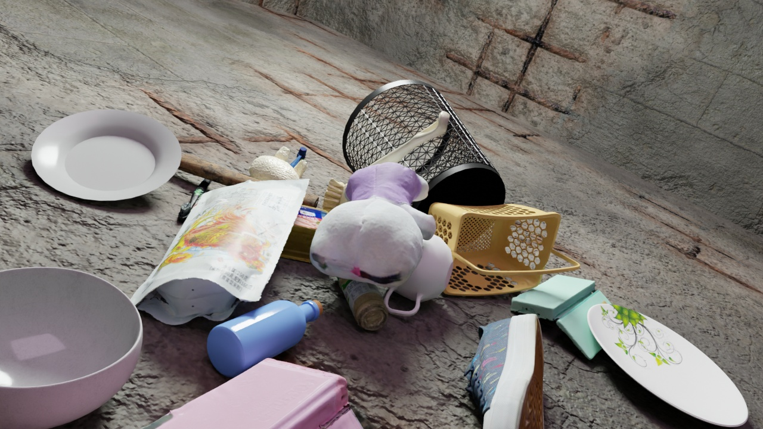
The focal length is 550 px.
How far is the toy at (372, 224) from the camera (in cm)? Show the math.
Opposite edges: (402, 164), (343, 278)
Physical size across the view ≈ 15.6 cm
Apparent size = √((402 - 343)² + (278 - 164)²) = 128 px
Distance = focal length · physical size / apparent size = 550 · 15.6 / 128 = 67.0 cm
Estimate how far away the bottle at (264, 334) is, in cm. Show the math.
Opposite edges: (209, 359), (320, 303)
Physical size across the view ≈ 12.0 cm
Apparent size = √((320 - 209)² + (359 - 303)²) = 124 px
Distance = focal length · physical size / apparent size = 550 · 12.0 / 124 = 53.2 cm
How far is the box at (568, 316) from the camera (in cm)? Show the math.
Opposite edges: (512, 297), (599, 351)
Physical size across the view ≈ 15.4 cm
Apparent size = √((599 - 512)² + (351 - 297)²) = 102 px
Distance = focal length · physical size / apparent size = 550 · 15.4 / 102 = 83.0 cm
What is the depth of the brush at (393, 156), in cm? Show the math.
Opposite edges: (323, 199), (448, 122)
Physical size across the view ≈ 20.8 cm
Apparent size = √((448 - 323)² + (199 - 122)²) = 147 px
Distance = focal length · physical size / apparent size = 550 · 20.8 / 147 = 77.8 cm
